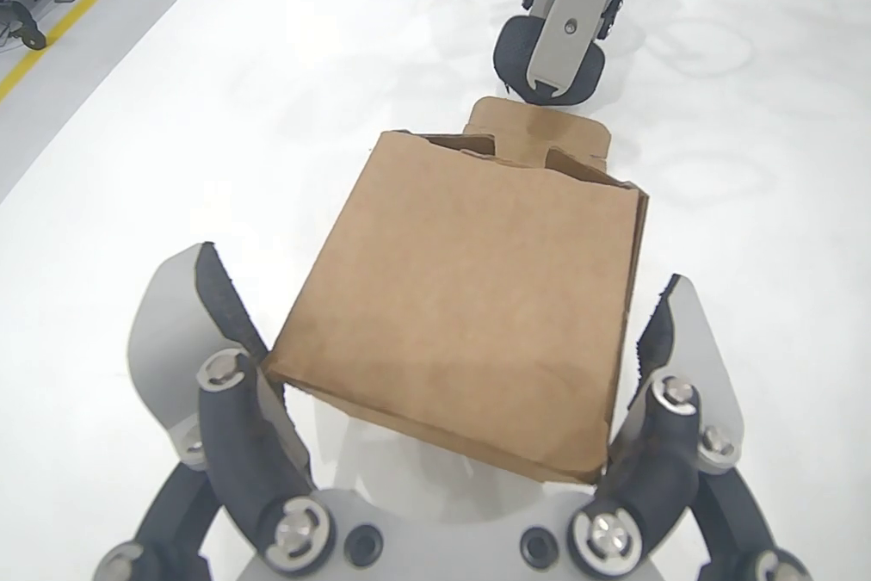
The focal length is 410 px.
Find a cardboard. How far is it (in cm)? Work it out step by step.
Location: (462, 305)
Endpoints: (337, 220), (625, 322)
Apparent size = √((625 - 337)² + (322 - 220)²) = 306 px
Real size ≈ 7.8 cm
Depth = focal length · real size / apparent size = 410 · 7.8 / 306 = 10.5 cm
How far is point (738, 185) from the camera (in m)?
0.21
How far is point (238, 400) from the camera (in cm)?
7.5
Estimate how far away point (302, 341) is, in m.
0.10
